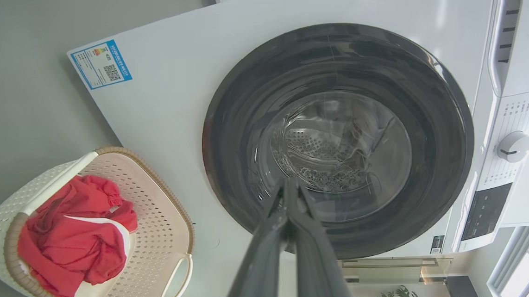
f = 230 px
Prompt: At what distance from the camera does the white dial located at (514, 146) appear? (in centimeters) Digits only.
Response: 38.6

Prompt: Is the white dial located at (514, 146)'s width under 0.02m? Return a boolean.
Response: False

